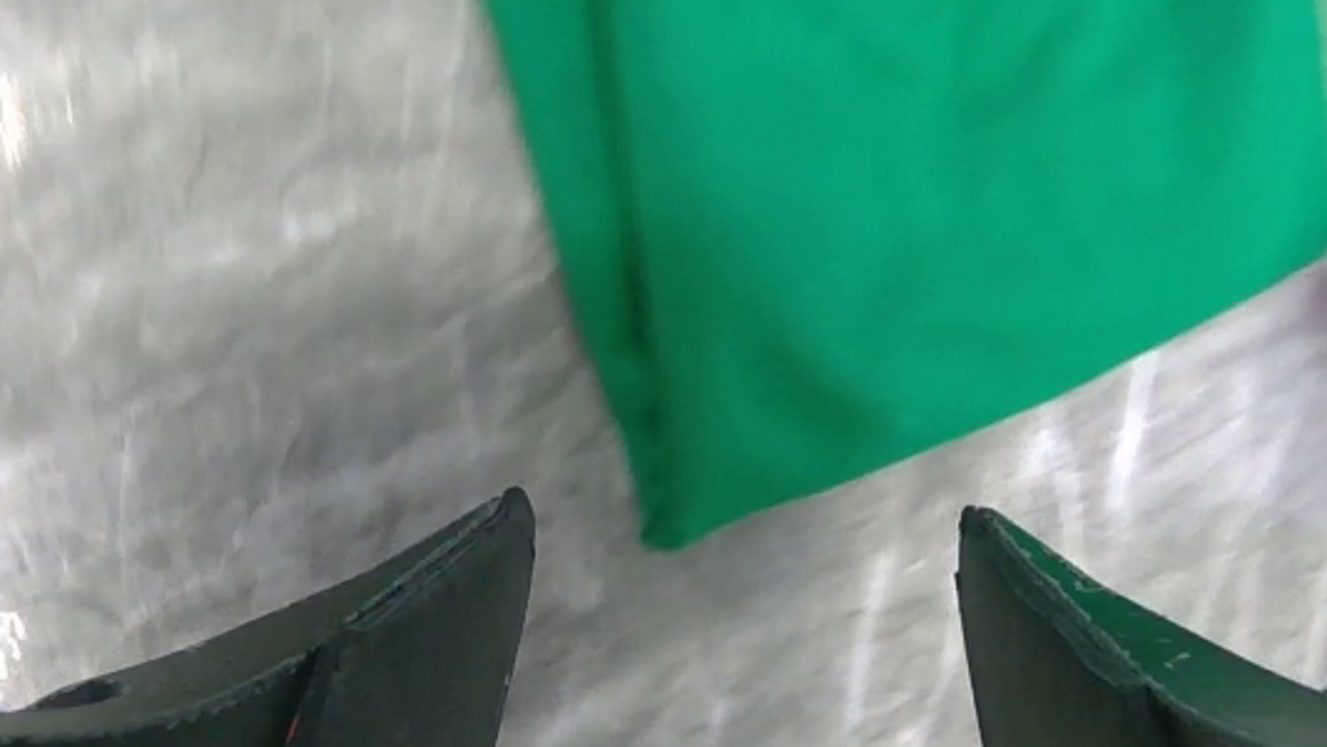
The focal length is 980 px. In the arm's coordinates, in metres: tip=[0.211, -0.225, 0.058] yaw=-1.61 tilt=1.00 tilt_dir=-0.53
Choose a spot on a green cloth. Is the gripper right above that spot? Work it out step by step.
Green cloth: pixel (924, 108)
Where the gripper would land: (624, 494)
Offset right in the picture ≈ 0.064 m
Offset up in the picture ≈ 0.079 m
Picture right, in the arm's axes = (cos(yaw), sin(yaw)) = (cos(-1.61), sin(-1.61)) = (-0.039, -0.999)
Picture up, in the arm's axes = (-sin(yaw), cos(yaw)) = (0.999, -0.039)
Move = offset right × picture right + offset up × picture up = 0.064 × (-0.039, -0.999) + 0.079 × (0.999, -0.039) = (0.076, -0.067) m
Target = tip + move = (0.211, -0.225) + (0.076, -0.067) = (0.287, -0.292) m
Distance to move = √(0.076² + (-0.067)²) = 0.101 m
Lined up (within 0.02 m)? 0.101 ≥ 0.02, so no
